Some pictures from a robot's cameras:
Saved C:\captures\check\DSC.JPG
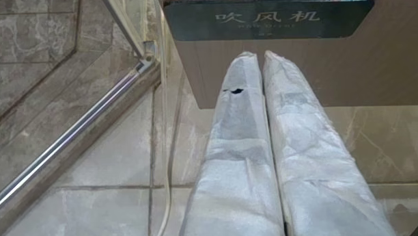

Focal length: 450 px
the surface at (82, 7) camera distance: 0.630m
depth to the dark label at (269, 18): 0.216m
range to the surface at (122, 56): 0.593m
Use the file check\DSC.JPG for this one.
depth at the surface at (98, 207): 0.589m
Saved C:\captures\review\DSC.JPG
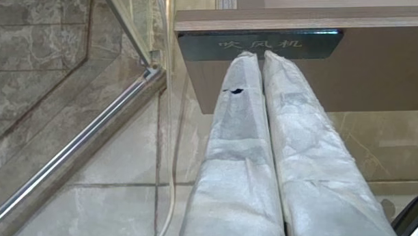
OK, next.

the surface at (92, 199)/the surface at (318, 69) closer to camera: The surface at (318, 69)
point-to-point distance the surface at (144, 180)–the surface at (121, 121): 0.090m
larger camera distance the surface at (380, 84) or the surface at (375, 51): The surface at (380, 84)
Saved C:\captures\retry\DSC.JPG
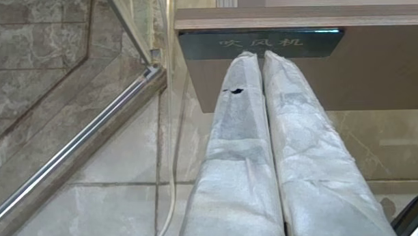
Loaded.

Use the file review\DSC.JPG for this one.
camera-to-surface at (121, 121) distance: 0.653m
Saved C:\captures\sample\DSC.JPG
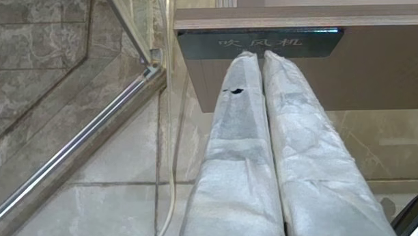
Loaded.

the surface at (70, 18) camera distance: 0.680m
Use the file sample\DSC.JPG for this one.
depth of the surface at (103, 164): 0.650m
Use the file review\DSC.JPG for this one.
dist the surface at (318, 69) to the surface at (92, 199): 0.426m
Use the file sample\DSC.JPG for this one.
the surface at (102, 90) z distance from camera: 0.643m
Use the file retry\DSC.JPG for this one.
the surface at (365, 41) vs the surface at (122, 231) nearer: The surface at (365, 41)
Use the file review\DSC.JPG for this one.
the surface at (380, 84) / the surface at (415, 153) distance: 0.344m
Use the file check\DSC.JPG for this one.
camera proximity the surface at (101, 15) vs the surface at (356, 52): The surface at (356, 52)
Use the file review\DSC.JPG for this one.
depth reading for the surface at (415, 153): 0.649m
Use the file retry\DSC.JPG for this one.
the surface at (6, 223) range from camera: 0.613m
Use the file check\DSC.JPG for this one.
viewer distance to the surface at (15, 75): 0.609m
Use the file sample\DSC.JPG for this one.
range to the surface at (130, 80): 0.641m
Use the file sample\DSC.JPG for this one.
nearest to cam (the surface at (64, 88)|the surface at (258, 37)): The surface at (258, 37)
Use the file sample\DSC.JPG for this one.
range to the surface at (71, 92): 0.653m
